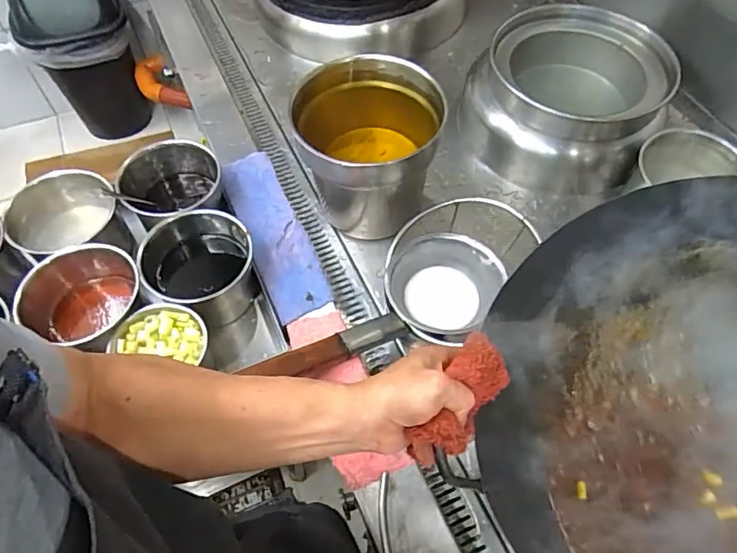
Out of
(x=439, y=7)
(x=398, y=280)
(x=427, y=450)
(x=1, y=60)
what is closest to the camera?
(x=427, y=450)

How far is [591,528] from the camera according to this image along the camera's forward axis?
503 mm

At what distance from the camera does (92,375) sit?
0.374 m

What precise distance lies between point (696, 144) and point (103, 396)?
0.985 metres

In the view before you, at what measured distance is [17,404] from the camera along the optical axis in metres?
0.213

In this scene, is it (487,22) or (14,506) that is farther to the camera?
(487,22)

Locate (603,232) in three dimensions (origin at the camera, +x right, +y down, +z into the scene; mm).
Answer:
(218, -41, 485)

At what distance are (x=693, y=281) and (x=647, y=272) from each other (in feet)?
0.162

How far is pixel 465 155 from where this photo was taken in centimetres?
104.1

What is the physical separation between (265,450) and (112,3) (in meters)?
1.802

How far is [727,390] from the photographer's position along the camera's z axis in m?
0.560

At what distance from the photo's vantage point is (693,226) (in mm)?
484

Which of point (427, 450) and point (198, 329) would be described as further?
point (198, 329)

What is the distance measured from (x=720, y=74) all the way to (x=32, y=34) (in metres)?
1.844

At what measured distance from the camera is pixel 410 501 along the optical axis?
626 millimetres

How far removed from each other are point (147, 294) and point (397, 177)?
0.400 m

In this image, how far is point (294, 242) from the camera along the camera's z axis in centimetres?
83.2

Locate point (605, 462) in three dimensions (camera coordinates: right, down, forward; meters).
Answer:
(0.244, 0.191, 0.537)

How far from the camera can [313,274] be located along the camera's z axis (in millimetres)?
799

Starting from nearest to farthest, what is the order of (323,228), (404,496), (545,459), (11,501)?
(11,501)
(545,459)
(404,496)
(323,228)

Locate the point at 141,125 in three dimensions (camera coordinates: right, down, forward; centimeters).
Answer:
(-82.8, -54.9, 190.5)

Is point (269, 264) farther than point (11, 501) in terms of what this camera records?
Yes

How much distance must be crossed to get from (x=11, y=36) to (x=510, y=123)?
1.590 metres
